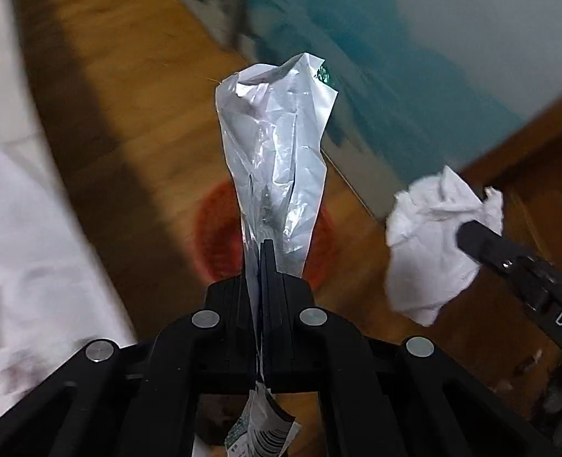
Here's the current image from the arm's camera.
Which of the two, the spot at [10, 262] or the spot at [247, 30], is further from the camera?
spot at [247, 30]
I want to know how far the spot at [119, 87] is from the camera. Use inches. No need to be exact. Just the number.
32
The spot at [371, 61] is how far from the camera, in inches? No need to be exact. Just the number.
22
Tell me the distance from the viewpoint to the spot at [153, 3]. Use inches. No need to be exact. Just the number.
36
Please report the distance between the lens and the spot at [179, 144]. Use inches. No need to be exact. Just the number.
32
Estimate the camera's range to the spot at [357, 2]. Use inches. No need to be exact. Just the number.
20
